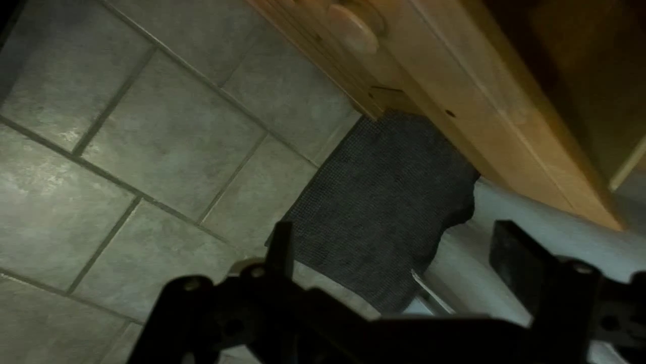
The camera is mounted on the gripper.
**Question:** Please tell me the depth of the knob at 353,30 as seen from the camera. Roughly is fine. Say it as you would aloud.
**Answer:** Two hundred forty-eight millimetres.

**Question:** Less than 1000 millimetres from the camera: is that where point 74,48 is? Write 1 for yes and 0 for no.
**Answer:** 1

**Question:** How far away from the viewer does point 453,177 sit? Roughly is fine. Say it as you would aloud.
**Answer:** One thousand two hundred thirty-eight millimetres.

